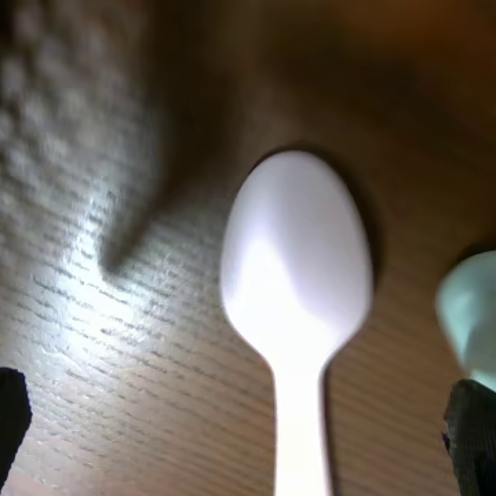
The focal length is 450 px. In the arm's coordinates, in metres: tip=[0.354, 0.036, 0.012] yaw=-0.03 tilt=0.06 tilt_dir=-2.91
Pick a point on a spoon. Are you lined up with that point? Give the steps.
Spoon: pixel (296, 261)
Where the gripper would land: (238, 333)
Gap right in the picture ≈ 0.013 m
Gap up in the picture ≈ 0.025 m
Picture right, in the arm's axes = (cos(yaw), sin(yaw)) = (cos(-0.03), sin(-0.03)) = (1.000, -0.030)
Picture up, in the arm's axes = (-sin(yaw), cos(yaw)) = (0.030, 1.000)
Move = gap right * picture right + gap up * picture up = 0.013 * (1.000, -0.030) + 0.025 * (0.030, 1.000) = (0.014, 0.025) m
New position = tip + move = (0.354, 0.036) + (0.014, 0.025) = (0.368, 0.061) m
Distance to move = sqrt(0.014^2 + 0.025^2) = 0.029 m
Lined up (within 0.02 m)? 0.029 >= 0.02, so no
